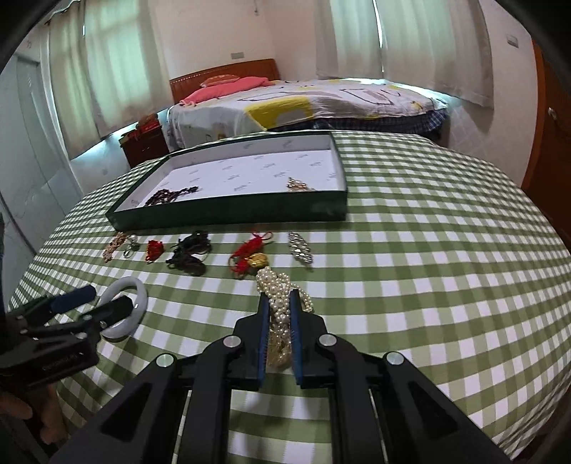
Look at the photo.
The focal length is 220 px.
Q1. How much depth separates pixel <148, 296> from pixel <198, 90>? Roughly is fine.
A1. Just about 62 inches.

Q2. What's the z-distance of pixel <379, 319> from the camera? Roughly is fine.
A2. The depth is 5 inches.

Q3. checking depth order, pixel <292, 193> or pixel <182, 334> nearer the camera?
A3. Pixel <182, 334> is closer to the camera.

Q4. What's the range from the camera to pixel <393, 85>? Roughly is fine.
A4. It's roughly 45 inches from the lens.

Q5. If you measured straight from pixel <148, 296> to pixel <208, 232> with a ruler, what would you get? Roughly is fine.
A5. About 4 inches apart.

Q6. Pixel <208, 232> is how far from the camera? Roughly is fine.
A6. Around 9 inches.

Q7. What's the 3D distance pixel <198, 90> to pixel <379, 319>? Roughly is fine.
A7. My estimate is 98 inches.

